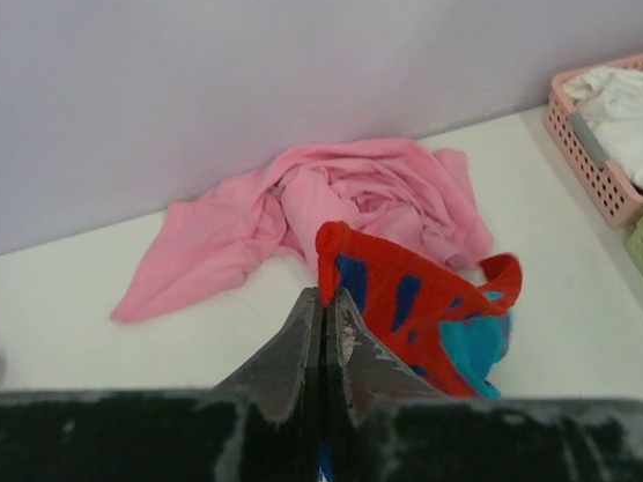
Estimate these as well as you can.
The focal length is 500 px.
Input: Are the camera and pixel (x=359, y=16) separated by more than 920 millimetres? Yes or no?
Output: no
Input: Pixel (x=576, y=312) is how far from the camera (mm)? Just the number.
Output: 578
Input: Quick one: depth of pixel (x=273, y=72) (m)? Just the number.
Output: 0.541
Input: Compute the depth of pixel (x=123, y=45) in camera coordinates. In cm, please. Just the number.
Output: 46.3
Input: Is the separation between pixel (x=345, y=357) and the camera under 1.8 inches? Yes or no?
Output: no
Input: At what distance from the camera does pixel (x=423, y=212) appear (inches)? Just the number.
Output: 24.8
